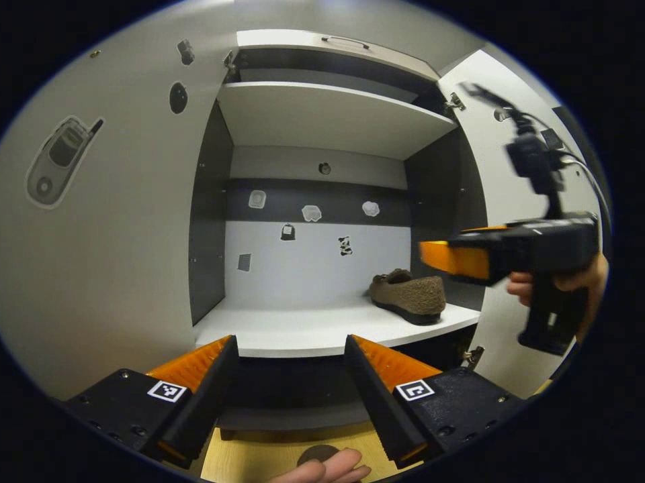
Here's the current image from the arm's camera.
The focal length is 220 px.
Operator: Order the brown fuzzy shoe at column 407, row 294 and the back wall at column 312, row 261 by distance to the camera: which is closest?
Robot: the brown fuzzy shoe
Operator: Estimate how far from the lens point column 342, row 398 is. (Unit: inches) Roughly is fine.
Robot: about 13 inches
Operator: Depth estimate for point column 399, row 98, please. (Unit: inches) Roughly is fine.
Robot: about 18 inches
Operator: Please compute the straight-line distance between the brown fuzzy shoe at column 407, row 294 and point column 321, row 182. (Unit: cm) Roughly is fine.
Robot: about 35 centimetres
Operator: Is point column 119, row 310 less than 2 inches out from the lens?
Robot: no
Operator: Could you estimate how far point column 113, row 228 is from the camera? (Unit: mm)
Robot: about 78 millimetres
